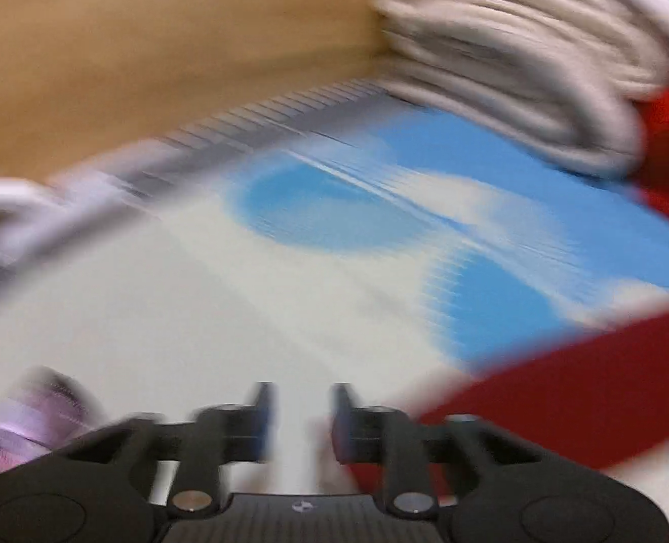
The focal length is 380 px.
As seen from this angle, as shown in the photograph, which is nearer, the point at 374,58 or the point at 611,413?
the point at 611,413

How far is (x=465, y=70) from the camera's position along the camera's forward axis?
26.05 inches

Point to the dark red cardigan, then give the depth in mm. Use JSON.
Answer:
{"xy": [585, 382], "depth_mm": 268}

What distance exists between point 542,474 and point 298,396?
0.226 m

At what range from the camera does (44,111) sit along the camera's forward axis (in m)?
0.398

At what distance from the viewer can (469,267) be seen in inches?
15.03

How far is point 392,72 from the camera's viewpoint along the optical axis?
2.599 ft

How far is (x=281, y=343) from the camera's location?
1.006ft

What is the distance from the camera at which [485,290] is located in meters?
0.356

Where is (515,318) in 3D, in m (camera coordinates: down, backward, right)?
(0.041, -0.329, 0.173)

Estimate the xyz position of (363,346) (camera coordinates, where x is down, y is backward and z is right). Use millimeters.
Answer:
(61, -306, 24)

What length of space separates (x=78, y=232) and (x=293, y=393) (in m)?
0.378

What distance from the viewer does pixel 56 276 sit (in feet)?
1.199

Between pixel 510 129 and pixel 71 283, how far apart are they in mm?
765

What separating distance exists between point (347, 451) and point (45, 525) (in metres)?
0.078

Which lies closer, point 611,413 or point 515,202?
point 611,413

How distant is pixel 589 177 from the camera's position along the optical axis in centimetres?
58.4

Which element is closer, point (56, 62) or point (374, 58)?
point (56, 62)
